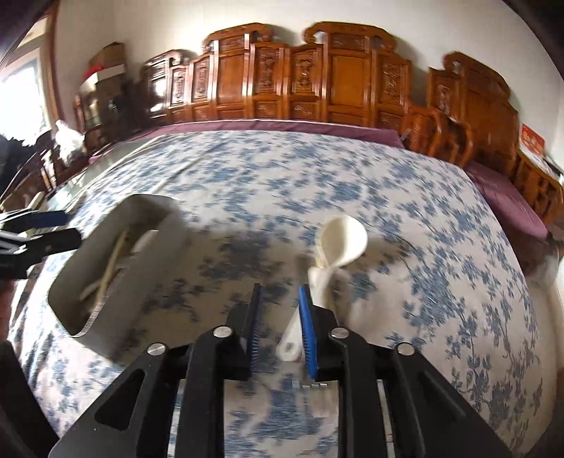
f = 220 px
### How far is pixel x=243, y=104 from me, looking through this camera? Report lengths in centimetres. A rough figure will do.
Approximately 115 cm.

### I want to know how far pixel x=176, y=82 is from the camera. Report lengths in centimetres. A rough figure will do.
Approximately 117 cm.

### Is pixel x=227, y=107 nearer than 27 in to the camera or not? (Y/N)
N.

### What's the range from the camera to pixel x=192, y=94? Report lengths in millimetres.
Approximately 1193 mm.

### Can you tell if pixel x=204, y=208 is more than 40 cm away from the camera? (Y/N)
N.

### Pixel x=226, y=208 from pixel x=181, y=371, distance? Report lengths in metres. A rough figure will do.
Approximately 0.28 m.

